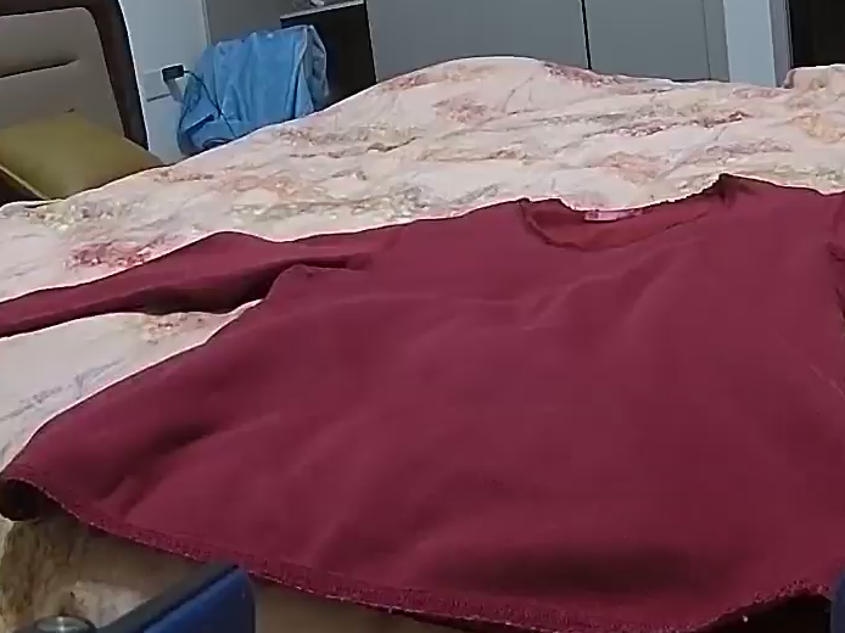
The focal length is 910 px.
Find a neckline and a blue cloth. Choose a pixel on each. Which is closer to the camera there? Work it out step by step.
Neckline: at (564, 225), depth ≈ 72.6 cm
Blue cloth: at (266, 77), depth ≈ 281.2 cm
Comparison: 72.6 < 281.2
Closer: neckline
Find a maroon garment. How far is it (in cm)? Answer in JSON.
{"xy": [522, 418], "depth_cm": 37.4}
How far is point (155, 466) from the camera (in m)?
0.365
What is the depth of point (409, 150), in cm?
135.3
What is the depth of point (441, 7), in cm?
308.1
